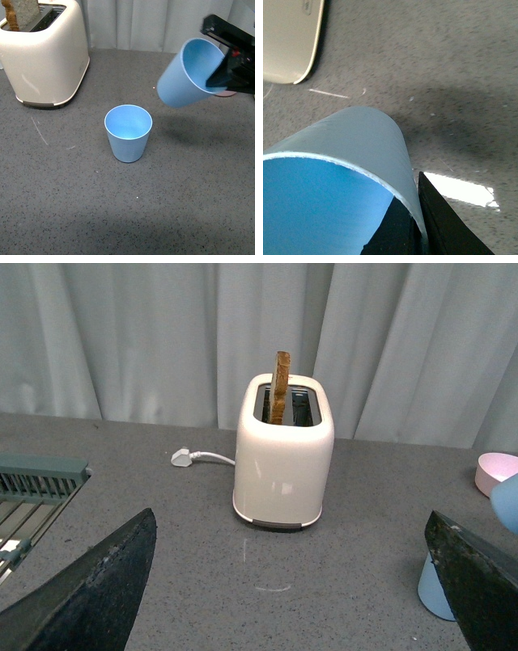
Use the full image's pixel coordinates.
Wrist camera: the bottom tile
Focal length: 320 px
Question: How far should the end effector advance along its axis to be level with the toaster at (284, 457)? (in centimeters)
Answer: 27.4 cm or so.

